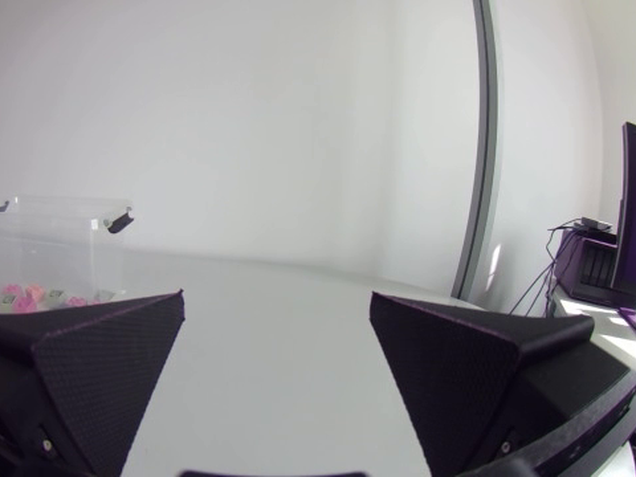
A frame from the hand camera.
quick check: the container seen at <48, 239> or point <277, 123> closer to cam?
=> Out of the container seen at <48, 239> and point <277, 123>, closest to the camera is the container seen at <48, 239>.
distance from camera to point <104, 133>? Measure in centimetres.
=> Point <104, 133> has a depth from the camera of 63.2 centimetres.
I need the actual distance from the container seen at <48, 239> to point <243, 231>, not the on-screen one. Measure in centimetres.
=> Measured in 3D, the distance from the container seen at <48, 239> to point <243, 231> is 53.1 centimetres.
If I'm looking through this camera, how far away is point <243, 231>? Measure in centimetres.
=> In this image, the depth of point <243, 231> is roughly 78.1 centimetres.
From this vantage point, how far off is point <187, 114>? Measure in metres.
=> Point <187, 114> lies at roughly 0.678 metres from the camera.
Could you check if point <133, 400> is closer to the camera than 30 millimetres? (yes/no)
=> No.
